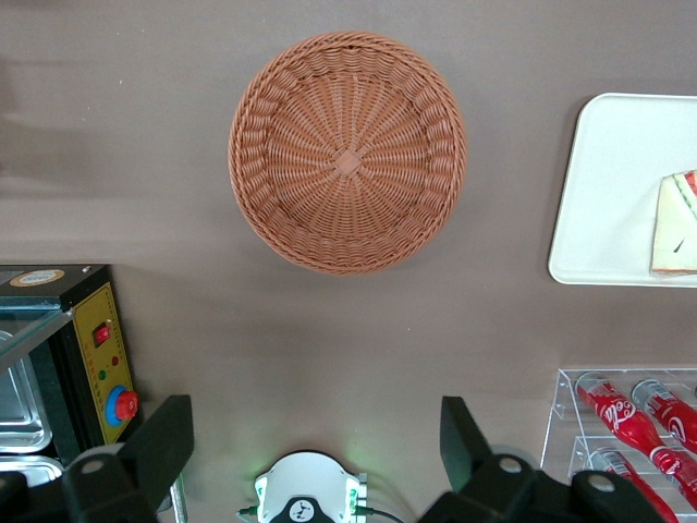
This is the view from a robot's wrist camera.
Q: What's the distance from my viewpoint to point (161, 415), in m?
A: 0.130
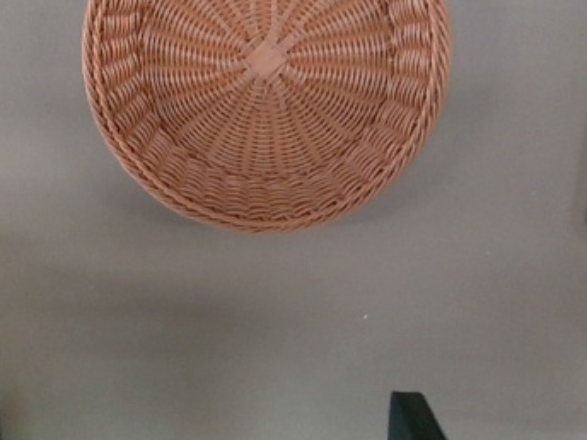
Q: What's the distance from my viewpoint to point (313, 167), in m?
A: 0.598
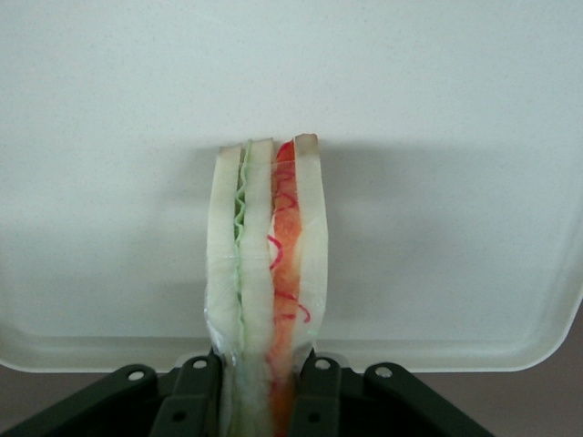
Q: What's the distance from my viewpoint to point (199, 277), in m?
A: 0.213
